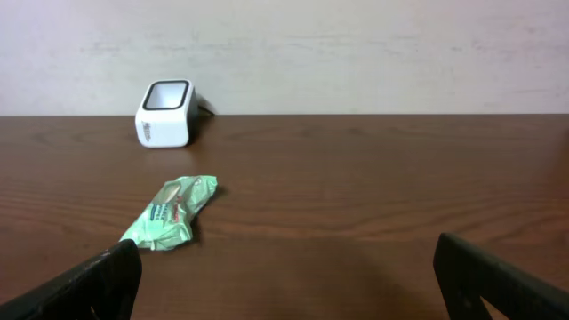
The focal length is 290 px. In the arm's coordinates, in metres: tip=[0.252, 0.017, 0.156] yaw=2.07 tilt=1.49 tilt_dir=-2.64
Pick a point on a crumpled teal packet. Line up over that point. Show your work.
Crumpled teal packet: pixel (171, 213)
Spot straight below the gripper: below the image
Error right in the image ≈ -0.124 m
Error up in the image ≈ 0.170 m
Image right, in the arm's axes = (cos(yaw), sin(yaw)) = (cos(2.07), sin(2.07)) = (-0.479, 0.878)
Image up, in the arm's axes = (-sin(yaw), cos(yaw)) = (-0.878, -0.479)
Move = error right * image right + error up * image up = -0.124 * (-0.479, 0.878) + 0.170 * (-0.878, -0.479) = (-0.090, -0.190) m
Goal = tip + move = (0.252, 0.017) + (-0.090, -0.190) = (0.162, -0.173) m
Length of the move = sqrt((-0.090)^2 + (-0.190)^2) = 0.210 m
Lined up before moving (within 0.02 m)? 0.210 >= 0.02, so no
